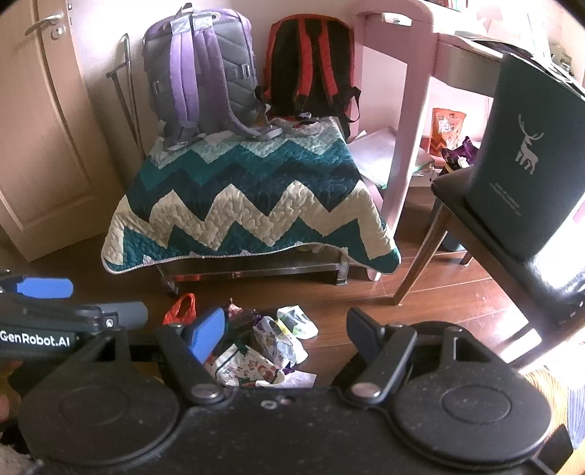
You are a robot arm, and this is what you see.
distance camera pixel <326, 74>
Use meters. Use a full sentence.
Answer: In this image, the depth of pixel <326, 74> is roughly 0.70 meters.
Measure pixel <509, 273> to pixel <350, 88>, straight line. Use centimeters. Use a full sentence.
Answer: The real-world distance between pixel <509, 273> and pixel <350, 88> is approximately 69 centimeters.
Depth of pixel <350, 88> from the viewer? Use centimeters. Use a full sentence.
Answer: Pixel <350, 88> has a depth from the camera of 74 centimeters.
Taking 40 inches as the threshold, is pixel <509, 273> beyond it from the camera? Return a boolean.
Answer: False
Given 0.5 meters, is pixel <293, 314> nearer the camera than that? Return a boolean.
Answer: False
